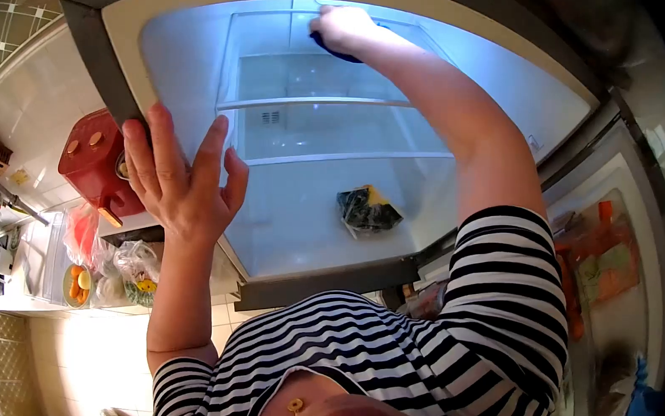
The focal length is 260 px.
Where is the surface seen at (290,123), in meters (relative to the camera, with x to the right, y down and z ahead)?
(-0.128, -0.267, 0.777)

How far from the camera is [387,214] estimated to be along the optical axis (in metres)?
0.633

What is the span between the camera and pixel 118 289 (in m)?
0.727

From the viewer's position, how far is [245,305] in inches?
22.89

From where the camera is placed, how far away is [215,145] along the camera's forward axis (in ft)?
0.621

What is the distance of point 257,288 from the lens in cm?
60.2

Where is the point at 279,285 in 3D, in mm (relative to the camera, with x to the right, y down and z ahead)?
(-129, 191, 608)

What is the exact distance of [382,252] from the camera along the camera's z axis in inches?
31.73

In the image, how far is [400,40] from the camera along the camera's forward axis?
0.898 feet

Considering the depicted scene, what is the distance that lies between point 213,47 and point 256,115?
16.78 inches

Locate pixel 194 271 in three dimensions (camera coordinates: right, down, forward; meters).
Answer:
(-0.145, 0.066, 0.238)

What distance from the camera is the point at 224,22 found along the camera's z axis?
355mm

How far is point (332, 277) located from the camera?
2.056 ft
